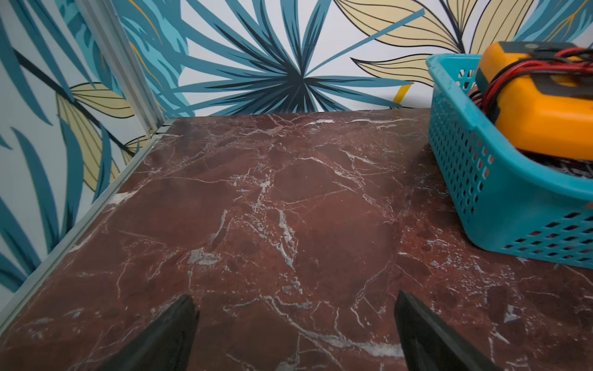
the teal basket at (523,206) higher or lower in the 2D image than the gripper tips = higher
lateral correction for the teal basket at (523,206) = 0.155 meters to the right
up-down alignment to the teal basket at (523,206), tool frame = 0.012 meters up
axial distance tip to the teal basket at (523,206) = 0.057 meters
